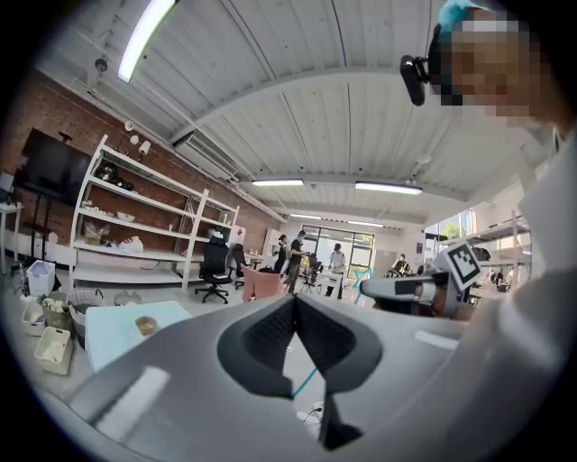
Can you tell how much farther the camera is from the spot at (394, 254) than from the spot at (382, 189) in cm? 230 cm
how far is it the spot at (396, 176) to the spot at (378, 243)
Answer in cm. 313 cm
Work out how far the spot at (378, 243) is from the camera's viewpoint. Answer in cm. 444 cm
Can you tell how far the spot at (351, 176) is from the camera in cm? 237 cm
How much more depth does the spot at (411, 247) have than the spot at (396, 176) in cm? 200 cm
